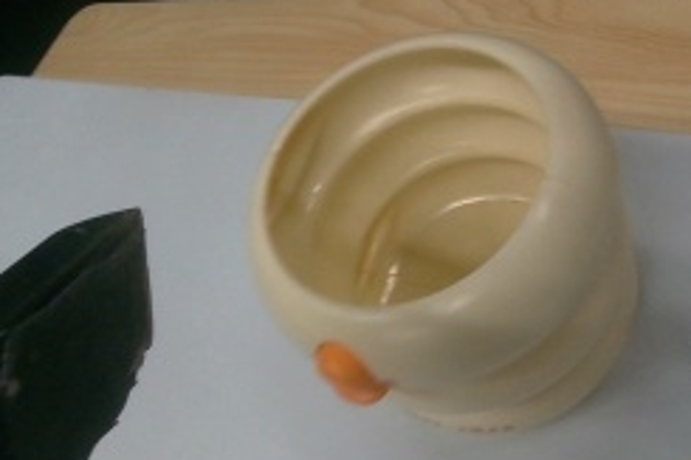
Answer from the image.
will need to grip the cream holder at (x=441, y=238), how wide is it 9.3 centimetres
